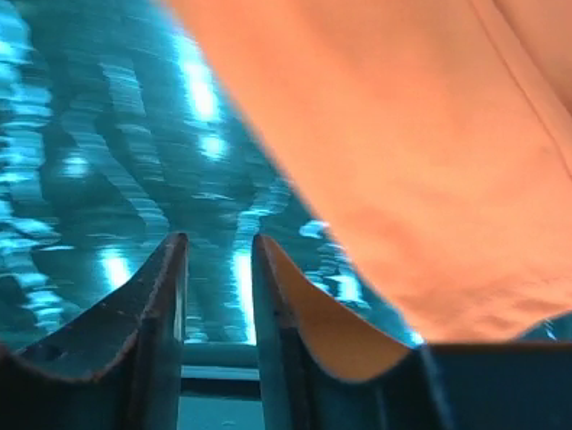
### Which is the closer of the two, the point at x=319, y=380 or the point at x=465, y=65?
The point at x=319, y=380

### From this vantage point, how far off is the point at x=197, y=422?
Around 33.2 cm

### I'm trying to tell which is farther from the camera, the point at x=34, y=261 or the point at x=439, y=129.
The point at x=34, y=261

